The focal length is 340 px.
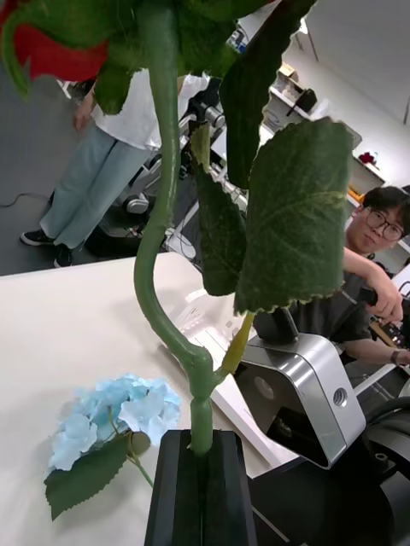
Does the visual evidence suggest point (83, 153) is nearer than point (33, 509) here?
No

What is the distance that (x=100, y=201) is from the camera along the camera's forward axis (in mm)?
1732

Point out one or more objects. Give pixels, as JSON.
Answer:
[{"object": "red flower", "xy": [163, 214]}]

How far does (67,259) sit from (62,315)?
141.5cm

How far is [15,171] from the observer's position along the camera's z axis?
2267mm

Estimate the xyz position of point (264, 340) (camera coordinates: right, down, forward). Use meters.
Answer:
(0.025, 0.027, 0.135)

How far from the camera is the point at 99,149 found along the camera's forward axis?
157.8 cm

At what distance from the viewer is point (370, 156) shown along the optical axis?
15.372 feet

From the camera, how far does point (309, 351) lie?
114mm

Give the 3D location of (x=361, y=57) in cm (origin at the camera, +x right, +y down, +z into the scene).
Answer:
(191.5, -261.3, 400.4)

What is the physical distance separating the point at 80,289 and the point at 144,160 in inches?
45.79

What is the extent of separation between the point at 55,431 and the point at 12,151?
2617 millimetres

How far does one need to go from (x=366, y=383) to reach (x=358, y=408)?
7.827 ft

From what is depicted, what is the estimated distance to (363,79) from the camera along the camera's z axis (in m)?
4.34

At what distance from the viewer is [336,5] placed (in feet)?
11.85

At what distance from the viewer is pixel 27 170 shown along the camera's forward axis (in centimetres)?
239.5

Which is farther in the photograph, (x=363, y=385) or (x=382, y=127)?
(x=382, y=127)

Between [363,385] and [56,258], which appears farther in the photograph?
[363,385]
